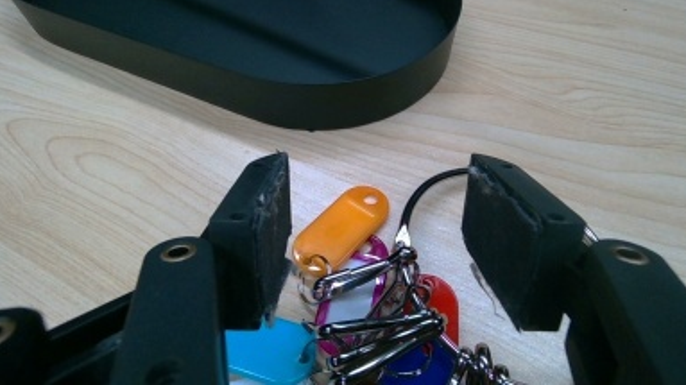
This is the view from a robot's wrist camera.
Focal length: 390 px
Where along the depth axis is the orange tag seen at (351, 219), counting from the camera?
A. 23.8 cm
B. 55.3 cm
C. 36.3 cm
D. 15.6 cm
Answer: D
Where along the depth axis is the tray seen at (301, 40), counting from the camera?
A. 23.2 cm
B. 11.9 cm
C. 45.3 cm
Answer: A
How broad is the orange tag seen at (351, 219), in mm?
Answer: 20 mm
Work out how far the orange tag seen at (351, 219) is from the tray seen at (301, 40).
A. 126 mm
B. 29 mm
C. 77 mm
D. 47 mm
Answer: A
